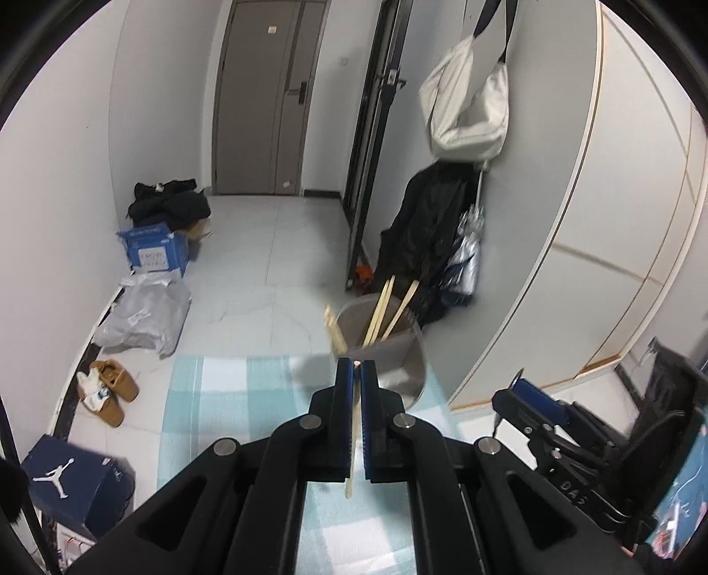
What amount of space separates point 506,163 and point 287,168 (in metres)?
2.193

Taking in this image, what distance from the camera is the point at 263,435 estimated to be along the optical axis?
32.3cm

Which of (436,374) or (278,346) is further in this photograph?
(278,346)

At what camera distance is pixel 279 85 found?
1.701 metres

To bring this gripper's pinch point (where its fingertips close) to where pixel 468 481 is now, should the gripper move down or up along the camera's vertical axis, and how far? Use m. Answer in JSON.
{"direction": "down", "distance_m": 0.018}

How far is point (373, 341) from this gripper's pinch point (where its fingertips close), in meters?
0.191

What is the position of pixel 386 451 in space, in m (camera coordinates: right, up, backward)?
(0.009, -0.043, -0.070)

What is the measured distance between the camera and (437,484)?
0.170 feet

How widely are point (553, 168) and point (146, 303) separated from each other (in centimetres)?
127.2

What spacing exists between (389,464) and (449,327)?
2.215ft

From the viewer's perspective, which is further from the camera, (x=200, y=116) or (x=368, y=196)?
(x=200, y=116)

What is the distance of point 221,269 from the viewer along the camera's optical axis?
1.308 m

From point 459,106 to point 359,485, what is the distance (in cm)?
67.0

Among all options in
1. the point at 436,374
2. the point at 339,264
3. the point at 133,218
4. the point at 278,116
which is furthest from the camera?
the point at 278,116

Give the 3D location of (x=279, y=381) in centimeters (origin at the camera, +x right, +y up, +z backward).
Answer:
(-11.3, -12.3, -39.7)

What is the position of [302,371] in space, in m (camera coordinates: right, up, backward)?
(-0.081, -0.111, -0.419)

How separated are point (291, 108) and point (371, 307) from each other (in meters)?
2.331

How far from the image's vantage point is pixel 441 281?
597 mm

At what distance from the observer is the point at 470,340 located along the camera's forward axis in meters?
0.608

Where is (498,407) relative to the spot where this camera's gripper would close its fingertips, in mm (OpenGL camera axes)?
(103, -40, -32)

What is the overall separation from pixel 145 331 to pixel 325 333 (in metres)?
0.697

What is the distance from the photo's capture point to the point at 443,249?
570 mm

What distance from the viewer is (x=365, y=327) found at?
31.8 centimetres

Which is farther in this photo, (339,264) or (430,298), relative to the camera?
(339,264)

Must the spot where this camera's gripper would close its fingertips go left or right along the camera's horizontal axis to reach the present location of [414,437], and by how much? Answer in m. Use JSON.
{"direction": "right", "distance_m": 0.018}

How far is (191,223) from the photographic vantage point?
1.138 m

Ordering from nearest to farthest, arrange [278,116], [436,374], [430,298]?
[430,298] → [436,374] → [278,116]
